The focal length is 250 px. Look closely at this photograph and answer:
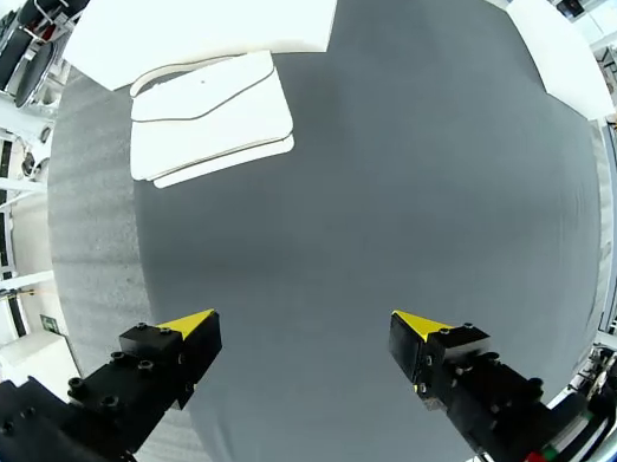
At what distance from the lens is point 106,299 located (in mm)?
308

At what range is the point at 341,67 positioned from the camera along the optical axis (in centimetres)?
31.5

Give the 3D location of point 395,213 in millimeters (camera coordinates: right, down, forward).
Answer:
(118, -24, 325)

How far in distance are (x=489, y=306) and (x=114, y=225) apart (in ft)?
2.097

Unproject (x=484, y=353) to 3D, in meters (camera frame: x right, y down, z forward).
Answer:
(0.062, 0.043, 0.064)

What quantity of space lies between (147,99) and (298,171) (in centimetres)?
23.0

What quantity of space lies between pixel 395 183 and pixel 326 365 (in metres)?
0.277

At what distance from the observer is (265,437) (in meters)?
0.329

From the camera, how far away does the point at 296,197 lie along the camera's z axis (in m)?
0.318

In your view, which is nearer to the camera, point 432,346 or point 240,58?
point 432,346

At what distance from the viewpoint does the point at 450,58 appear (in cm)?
32.4

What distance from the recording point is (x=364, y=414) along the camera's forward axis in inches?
13.20

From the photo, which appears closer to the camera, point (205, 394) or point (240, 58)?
point (240, 58)

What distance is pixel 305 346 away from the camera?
32.6 centimetres

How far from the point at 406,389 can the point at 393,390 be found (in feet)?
0.082

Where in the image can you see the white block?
(210, 8)

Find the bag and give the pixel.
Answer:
[210,114]

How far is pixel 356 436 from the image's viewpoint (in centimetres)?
33.7

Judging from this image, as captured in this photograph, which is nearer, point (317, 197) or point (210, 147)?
point (210, 147)
